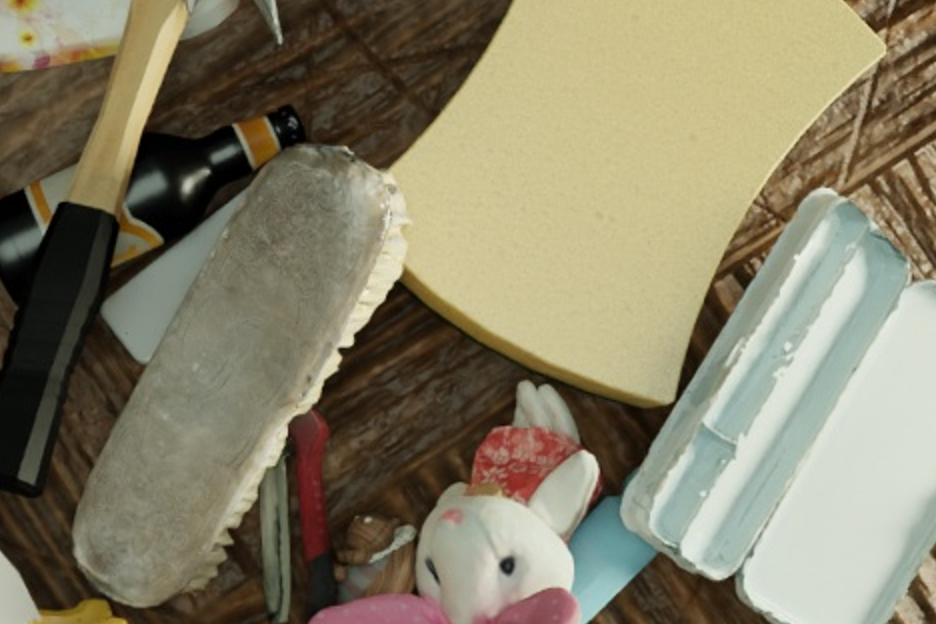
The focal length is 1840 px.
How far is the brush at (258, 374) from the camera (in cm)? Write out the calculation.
Edges: (346, 147), (83, 573)
True size across the view ≈ 25.9 cm
Size in pixels = sqrt((346 - 83)^2 + (573 - 147)^2) = 501 px
Depth = focal length * true size / size in pixels = 1840 * 25.9 / 501 = 95.1 cm
